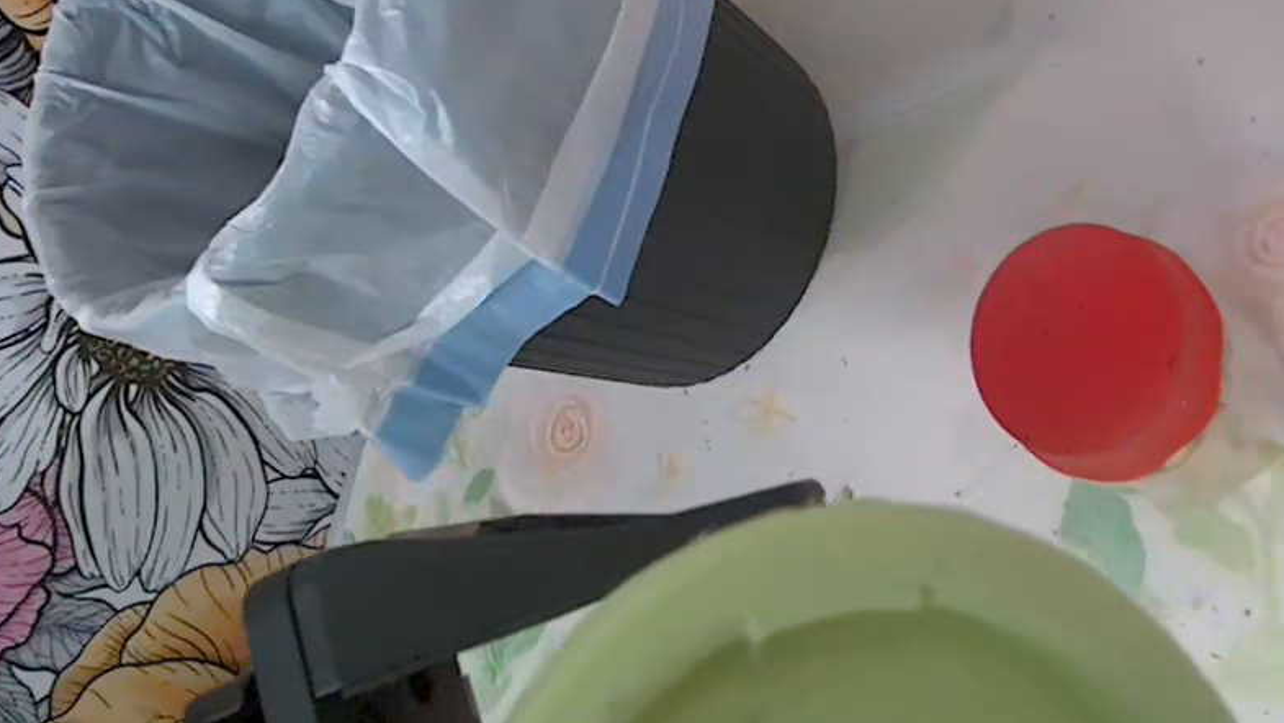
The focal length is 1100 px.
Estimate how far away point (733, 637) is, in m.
0.10
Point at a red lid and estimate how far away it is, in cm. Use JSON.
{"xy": [1098, 344], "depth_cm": 31.8}
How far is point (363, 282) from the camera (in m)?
0.34
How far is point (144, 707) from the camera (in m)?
0.68
